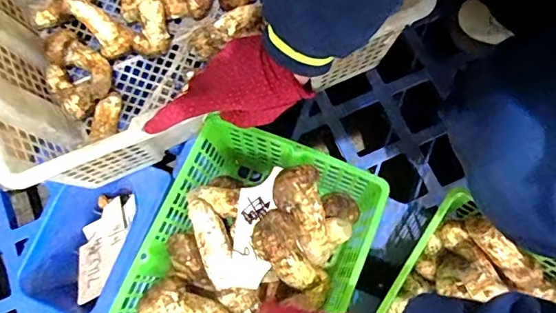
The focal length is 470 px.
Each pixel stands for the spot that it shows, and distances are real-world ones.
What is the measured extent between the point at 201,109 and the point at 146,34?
220 millimetres

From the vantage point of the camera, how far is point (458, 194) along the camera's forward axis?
484 mm

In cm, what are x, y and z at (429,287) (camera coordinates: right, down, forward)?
(16.7, 14.5, 51.6)

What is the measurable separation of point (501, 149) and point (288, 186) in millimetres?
224

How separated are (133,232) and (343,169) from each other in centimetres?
28.5

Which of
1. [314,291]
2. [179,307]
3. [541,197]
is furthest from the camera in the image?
[314,291]

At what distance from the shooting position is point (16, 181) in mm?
438

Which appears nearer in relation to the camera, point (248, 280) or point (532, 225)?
point (532, 225)

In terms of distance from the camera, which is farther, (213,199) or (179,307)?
(213,199)

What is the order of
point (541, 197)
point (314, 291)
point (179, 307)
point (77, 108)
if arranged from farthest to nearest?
point (77, 108) > point (314, 291) > point (179, 307) > point (541, 197)

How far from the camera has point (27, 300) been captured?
1.828 feet

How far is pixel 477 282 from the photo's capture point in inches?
18.55

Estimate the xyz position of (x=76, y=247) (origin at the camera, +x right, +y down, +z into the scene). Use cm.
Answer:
(-28.7, 12.9, 66.1)

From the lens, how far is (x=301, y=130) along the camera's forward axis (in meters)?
0.617

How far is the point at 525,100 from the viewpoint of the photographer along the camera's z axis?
0.309m

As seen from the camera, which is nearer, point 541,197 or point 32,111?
point 541,197

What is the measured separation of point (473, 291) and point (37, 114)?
0.509m

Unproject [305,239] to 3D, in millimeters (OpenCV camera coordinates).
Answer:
(29, 88, 493)

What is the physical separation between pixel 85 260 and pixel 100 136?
190mm

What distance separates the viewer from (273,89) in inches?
16.57

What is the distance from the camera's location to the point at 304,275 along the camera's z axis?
0.485 meters

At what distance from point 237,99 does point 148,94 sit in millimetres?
245

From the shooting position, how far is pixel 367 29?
0.371 metres
